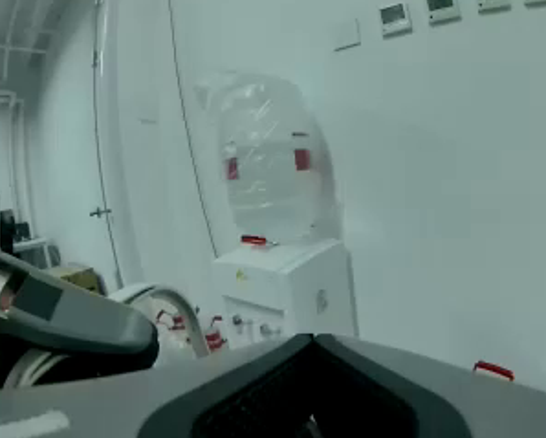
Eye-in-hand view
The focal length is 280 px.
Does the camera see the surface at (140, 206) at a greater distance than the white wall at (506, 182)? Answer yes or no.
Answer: Yes
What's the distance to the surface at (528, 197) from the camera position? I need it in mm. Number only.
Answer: 480
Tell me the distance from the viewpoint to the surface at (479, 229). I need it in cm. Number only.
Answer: 57.0
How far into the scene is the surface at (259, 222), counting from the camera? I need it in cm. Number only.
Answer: 69.2
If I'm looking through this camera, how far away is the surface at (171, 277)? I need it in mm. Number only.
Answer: 1342
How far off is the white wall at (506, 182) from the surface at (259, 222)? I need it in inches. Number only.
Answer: 24.3
